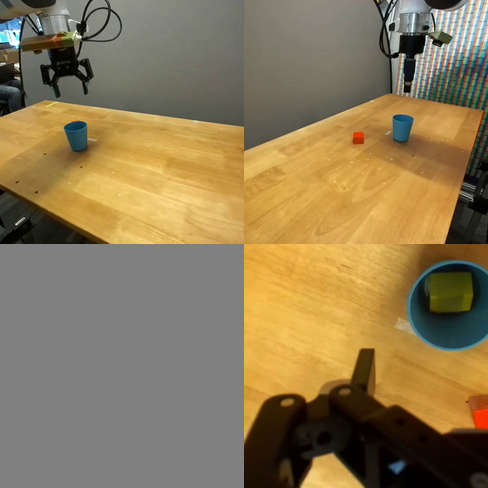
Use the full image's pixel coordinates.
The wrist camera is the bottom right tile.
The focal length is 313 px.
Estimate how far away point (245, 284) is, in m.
0.360
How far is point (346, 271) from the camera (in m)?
0.347
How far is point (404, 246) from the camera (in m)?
0.333
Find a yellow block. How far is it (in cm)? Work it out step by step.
Position in the image: (451, 292)
Endpoints: (426, 293), (473, 291)
Size in the image = √((473 − 426)² + (293 − 291)²) = 47 px
Actual size ≈ 4.7 cm
Distance from the camera = focal length × actual size / size in the image = 313 × 4.7 / 47 = 31.3 cm
